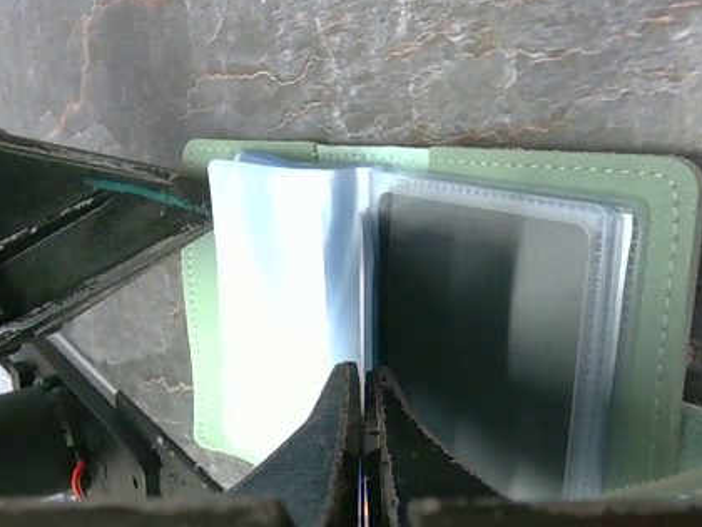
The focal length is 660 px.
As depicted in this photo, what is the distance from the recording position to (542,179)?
0.411 ft

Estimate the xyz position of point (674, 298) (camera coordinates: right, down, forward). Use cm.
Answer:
(5.4, 0.6, 10.6)

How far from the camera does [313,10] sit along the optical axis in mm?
174

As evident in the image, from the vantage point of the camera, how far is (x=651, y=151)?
0.370ft

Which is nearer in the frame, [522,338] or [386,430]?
[386,430]

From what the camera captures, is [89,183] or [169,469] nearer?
[89,183]

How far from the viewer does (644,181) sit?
10.9 centimetres

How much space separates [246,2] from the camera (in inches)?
7.67

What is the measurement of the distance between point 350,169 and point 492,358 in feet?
0.186

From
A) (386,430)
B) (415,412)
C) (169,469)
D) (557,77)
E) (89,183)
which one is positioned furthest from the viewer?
(169,469)

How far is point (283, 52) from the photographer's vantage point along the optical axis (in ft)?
0.610

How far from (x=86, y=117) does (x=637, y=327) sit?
0.265 meters

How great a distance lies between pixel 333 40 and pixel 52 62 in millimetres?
207

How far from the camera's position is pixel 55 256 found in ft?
0.651

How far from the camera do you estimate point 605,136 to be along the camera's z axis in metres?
0.119

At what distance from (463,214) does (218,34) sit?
11.4 cm

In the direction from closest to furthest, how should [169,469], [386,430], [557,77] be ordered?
[386,430], [557,77], [169,469]

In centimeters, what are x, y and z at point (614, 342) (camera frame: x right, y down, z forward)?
(4.7, 1.4, 11.4)

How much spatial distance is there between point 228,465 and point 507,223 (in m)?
0.171

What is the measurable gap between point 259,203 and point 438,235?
54 millimetres

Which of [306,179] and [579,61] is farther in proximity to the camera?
[306,179]

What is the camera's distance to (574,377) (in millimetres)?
121

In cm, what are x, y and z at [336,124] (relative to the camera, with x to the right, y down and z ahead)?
(-0.4, -3.6, 17.3)
